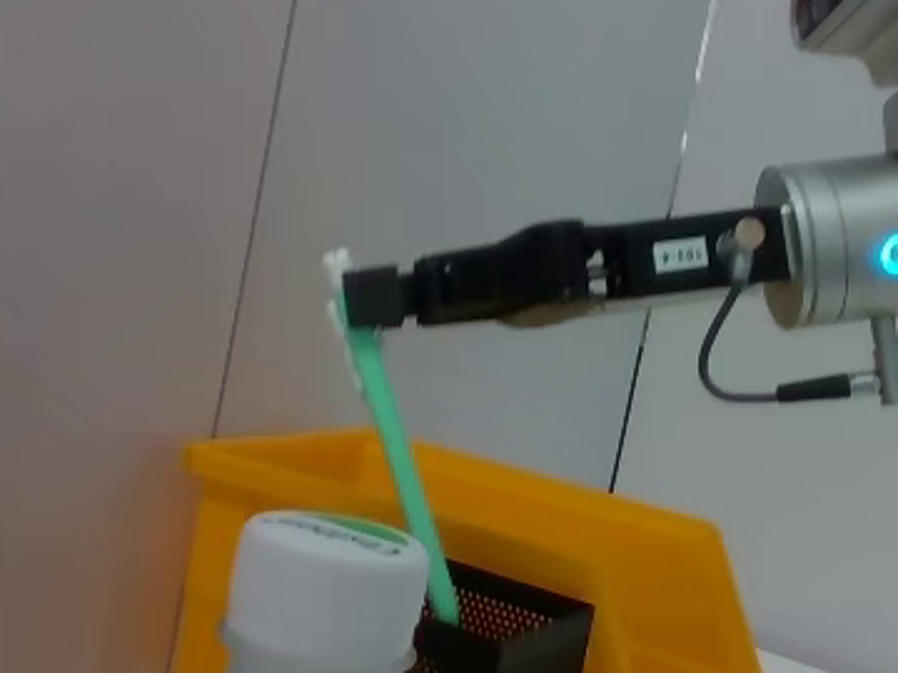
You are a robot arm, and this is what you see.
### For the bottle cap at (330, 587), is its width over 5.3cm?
nope

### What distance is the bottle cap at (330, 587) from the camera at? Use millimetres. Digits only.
241

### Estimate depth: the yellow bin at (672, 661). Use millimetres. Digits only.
671

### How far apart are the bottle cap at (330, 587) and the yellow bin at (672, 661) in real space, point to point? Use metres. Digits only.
0.450

